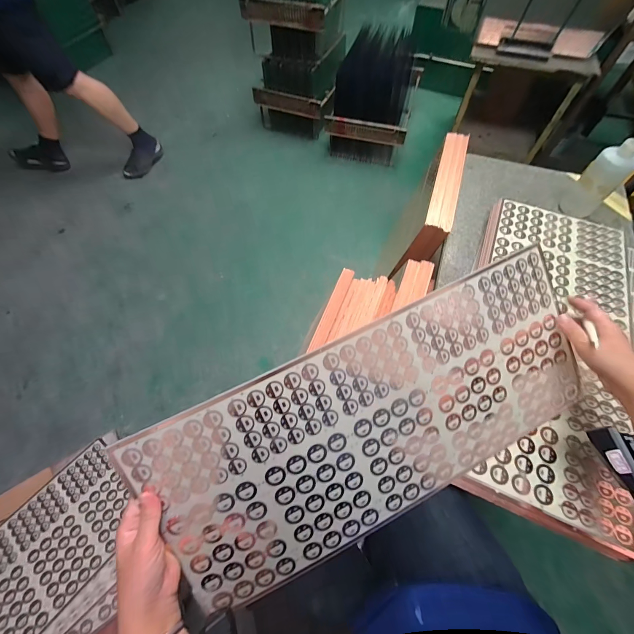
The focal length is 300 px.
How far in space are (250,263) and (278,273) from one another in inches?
5.59

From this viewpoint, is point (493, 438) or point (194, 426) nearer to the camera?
point (194, 426)

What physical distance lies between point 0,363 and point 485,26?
7.260 feet

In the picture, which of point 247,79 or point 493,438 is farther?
point 247,79

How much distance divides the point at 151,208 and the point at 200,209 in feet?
0.80

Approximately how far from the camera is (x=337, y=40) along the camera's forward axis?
1625mm

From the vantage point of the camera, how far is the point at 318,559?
377 mm

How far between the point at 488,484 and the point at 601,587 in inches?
29.69

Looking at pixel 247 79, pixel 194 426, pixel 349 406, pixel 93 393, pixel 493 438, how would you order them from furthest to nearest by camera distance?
pixel 247 79 > pixel 93 393 > pixel 493 438 > pixel 349 406 > pixel 194 426

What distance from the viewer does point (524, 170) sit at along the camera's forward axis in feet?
2.64

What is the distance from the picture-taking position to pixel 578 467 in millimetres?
419

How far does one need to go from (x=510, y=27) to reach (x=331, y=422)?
5.159 feet

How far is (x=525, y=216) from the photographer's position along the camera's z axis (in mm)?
653

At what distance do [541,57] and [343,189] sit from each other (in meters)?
0.88

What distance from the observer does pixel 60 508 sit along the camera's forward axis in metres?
0.69

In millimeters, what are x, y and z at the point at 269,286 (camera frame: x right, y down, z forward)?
(-199, -127, 1226)

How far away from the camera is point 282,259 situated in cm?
126.9

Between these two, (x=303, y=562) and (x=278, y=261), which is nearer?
(x=303, y=562)

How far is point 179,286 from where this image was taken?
1232 millimetres

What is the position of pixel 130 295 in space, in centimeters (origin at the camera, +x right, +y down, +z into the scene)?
(-75.3, -8.8, 119.2)

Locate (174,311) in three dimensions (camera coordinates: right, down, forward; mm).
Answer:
(-566, -21, 1175)

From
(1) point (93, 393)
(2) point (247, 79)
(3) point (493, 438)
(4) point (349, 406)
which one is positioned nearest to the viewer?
(4) point (349, 406)

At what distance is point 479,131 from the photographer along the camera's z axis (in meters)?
1.51
